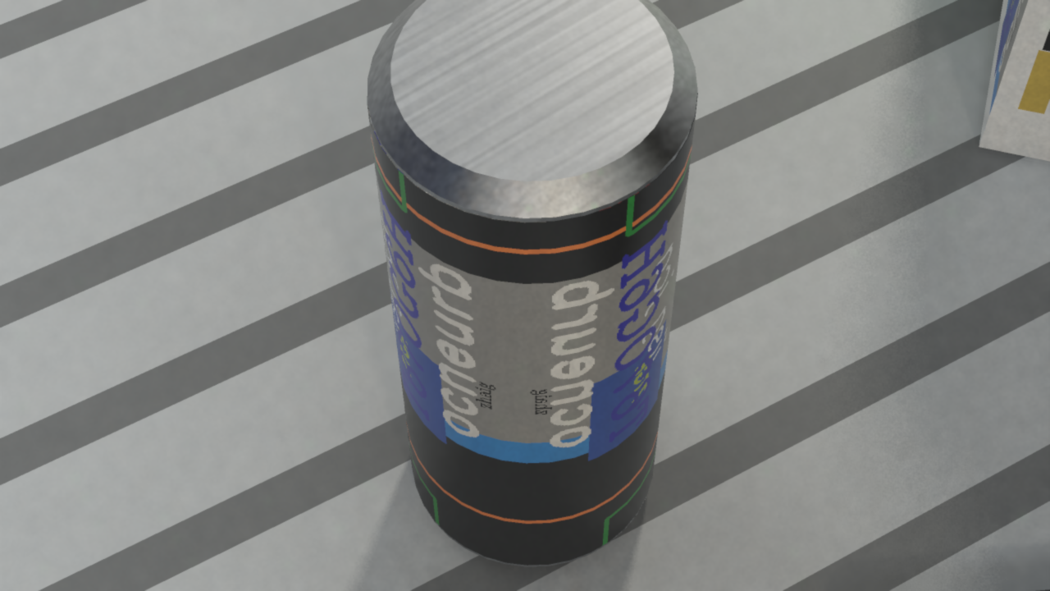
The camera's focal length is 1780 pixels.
the can at 532,258 distance to camera (cm)	28.1
sensor-to-point at 208,251 distance (cm)	42.7
depth at the point at 488,441 (cm)	33.3
